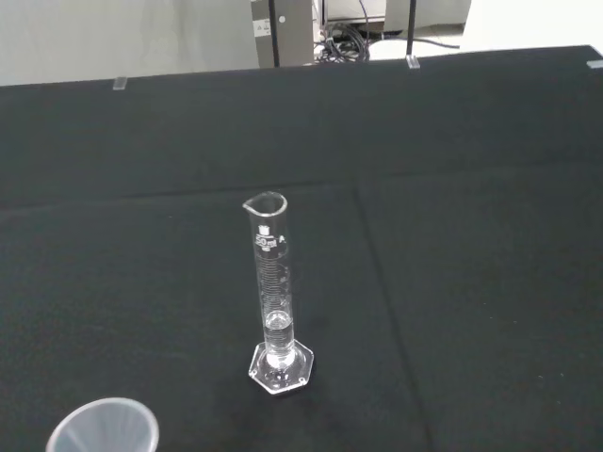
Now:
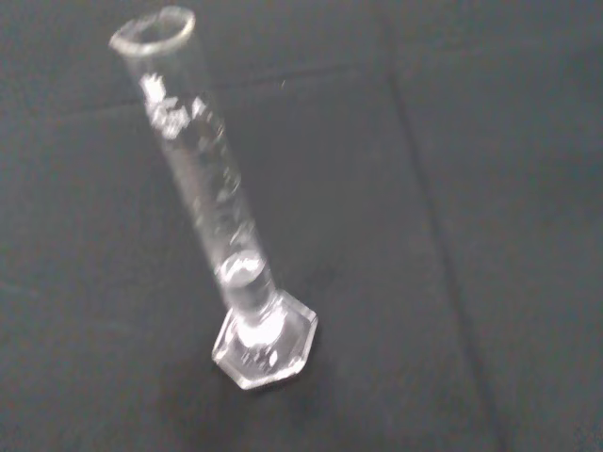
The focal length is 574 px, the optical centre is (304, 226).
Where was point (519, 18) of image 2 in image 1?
[443, 153]
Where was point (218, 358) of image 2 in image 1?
[252, 375]
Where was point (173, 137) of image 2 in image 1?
[266, 251]
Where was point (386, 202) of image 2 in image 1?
[356, 279]
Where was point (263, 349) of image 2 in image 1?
[281, 371]
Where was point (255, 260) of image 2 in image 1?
[286, 314]
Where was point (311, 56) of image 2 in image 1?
[300, 167]
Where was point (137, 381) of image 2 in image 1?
[199, 389]
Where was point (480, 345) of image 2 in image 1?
[413, 371]
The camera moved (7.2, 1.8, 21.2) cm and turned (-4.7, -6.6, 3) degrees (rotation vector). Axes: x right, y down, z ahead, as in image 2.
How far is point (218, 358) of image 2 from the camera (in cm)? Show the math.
Same point in image 1: (252, 375)
Lens distortion: small
Corrected for the turn = (252, 375) rotated by (4.7, 6.6, -3) degrees = (325, 326)
Shift in x = 325 - 218 = 107 px
Pixels from centre = 325 - 304 = 21 px
Depth = (focal length * move right - pixels from centre * move ahead) / shift = (574 * 7.2 - 21 * 21.2) / 107 = (4132.8 - 445.2) / 107 = 3687.6 / 107 = 34.5 cm
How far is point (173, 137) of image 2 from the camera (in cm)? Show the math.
Same point in image 1: (266, 251)
Lens distortion: small
Corrected for the turn = (266, 251) rotated by (4.7, 6.6, -3) degrees = (332, 204)
Shift in x = 332 - 173 = 159 px
Pixels from centre = 332 - 304 = 28 px
Depth = (focal length * move right - pixels from centre * move ahead) / shift = (574 * 7.2 - 28 * 21.2) / 159 = (4132.8 - 593.6) / 159 = 3539.2 / 159 = 22.3 cm
